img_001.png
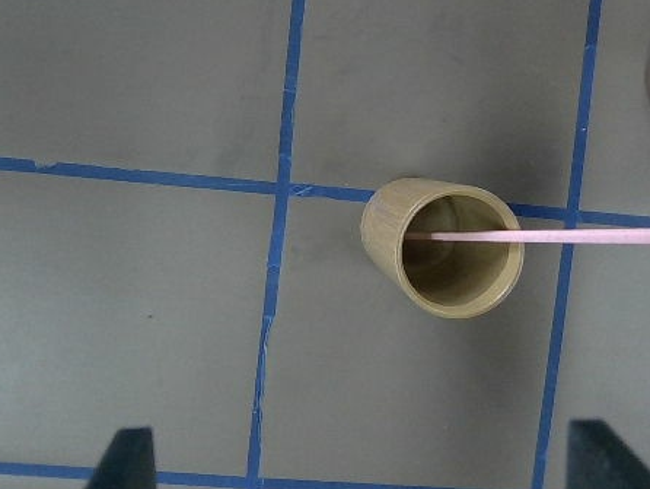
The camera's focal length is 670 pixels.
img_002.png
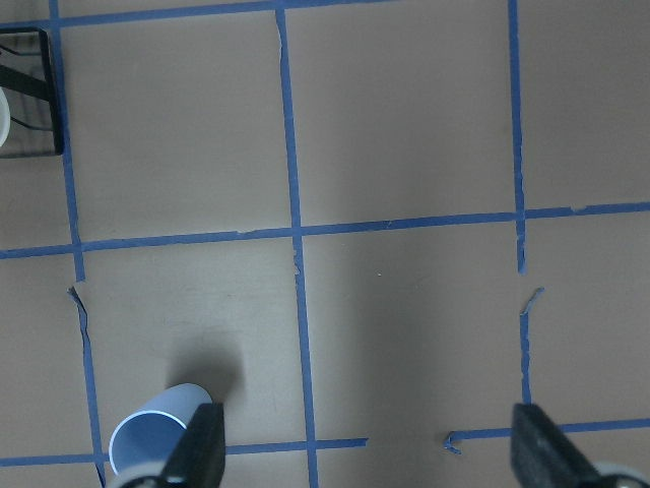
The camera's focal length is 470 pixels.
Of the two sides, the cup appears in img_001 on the right.
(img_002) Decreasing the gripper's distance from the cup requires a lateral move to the left.
